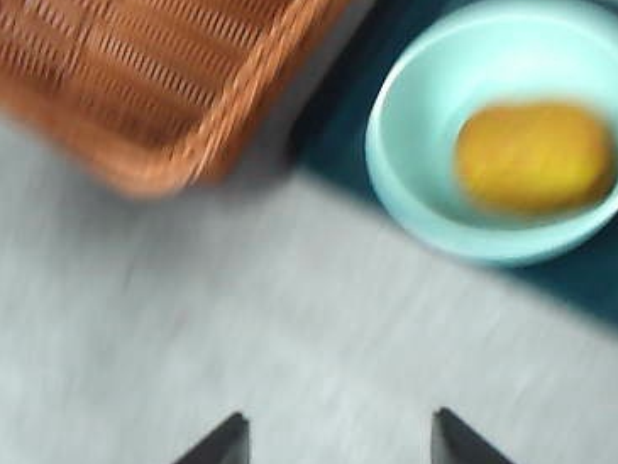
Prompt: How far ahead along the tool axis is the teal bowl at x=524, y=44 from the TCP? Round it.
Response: Looks like 27 cm.

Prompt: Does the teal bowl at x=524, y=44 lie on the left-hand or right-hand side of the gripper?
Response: Should be right.

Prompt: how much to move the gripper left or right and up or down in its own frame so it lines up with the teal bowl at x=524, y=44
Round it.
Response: You'd move 9 cm right and 3 cm up.

